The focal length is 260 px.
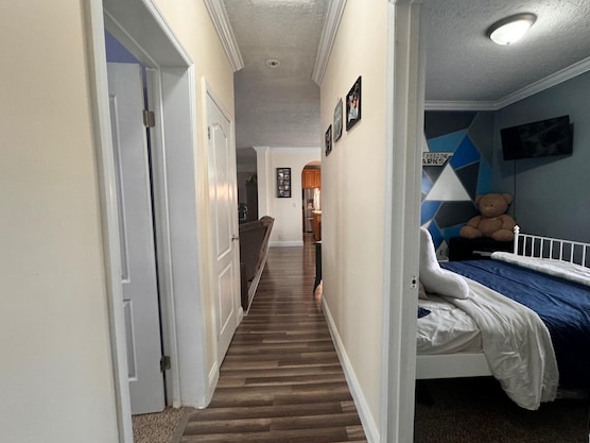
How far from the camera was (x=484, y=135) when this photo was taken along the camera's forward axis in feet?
12.9

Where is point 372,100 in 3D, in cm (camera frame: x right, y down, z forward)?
(38, -58, 126)

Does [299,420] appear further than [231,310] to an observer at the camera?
No

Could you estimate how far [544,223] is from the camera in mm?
3188

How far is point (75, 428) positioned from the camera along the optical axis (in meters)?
0.67

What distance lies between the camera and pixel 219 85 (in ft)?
6.79

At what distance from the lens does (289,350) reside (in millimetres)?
2198

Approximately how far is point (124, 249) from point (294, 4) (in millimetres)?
1922

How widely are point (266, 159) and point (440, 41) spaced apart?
467cm

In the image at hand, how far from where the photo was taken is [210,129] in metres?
1.82

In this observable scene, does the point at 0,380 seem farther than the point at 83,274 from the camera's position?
No

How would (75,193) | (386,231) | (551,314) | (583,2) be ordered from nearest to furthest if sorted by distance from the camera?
(75,193) → (386,231) → (551,314) → (583,2)

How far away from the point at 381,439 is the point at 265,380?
2.96 feet

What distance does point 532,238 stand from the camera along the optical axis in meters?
3.20

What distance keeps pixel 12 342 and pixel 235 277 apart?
6.70 ft

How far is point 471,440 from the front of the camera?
132 cm

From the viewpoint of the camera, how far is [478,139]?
3.93 meters

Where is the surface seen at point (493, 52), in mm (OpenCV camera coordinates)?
(1963, -1657, 2540)

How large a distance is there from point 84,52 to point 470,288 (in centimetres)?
227

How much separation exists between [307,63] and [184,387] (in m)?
2.86

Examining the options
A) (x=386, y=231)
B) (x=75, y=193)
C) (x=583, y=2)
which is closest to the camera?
(x=75, y=193)

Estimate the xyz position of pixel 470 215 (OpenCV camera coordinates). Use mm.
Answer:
(2747, -97, 4000)

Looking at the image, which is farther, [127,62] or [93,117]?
[127,62]
